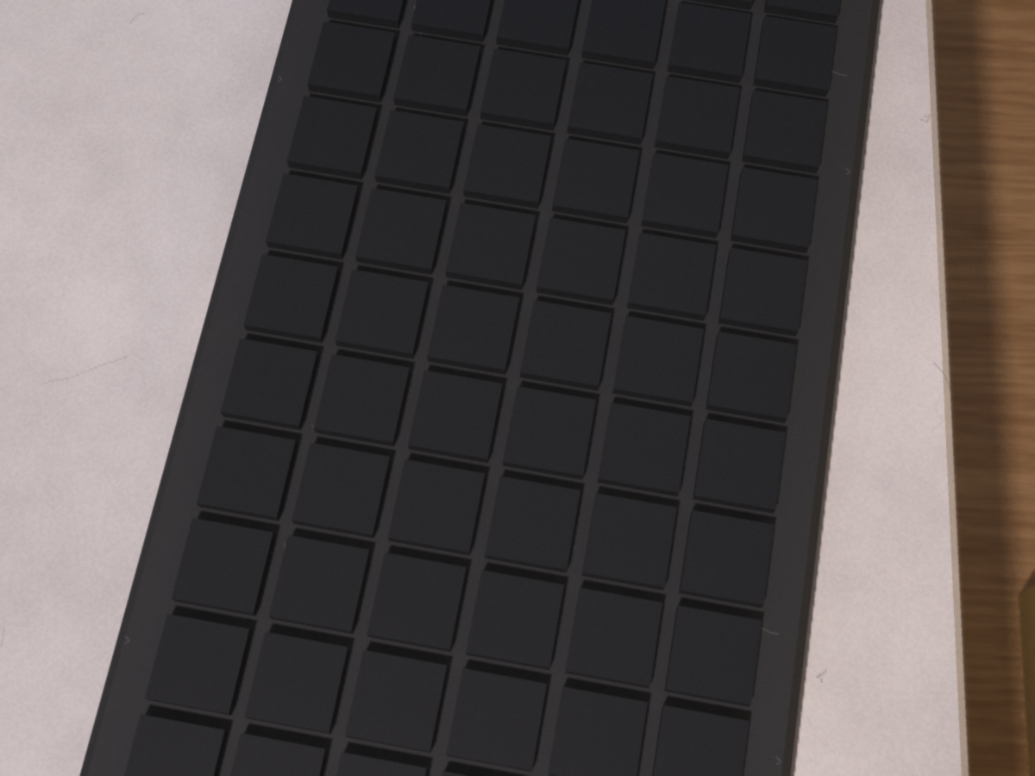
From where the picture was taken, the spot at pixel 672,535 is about 282 mm away.
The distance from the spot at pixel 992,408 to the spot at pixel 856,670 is 974 mm.
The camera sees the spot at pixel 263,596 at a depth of 281 mm.
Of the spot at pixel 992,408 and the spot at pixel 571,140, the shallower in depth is the spot at pixel 571,140.
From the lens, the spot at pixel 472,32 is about 320 mm away.
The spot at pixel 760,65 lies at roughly 317 mm from the camera.
